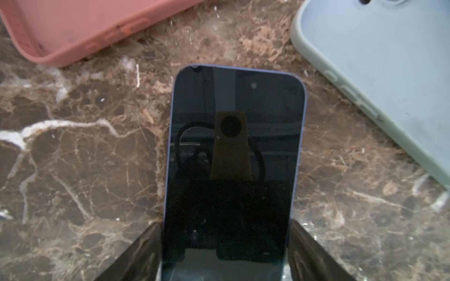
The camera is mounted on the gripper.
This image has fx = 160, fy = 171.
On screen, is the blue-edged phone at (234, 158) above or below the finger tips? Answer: above
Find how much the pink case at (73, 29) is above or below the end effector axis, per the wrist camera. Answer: up by 10.0 cm
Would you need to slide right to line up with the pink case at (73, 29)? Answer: no
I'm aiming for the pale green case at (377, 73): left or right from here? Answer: right
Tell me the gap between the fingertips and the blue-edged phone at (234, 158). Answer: 4.1 cm
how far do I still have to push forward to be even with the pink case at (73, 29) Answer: 4.6 cm
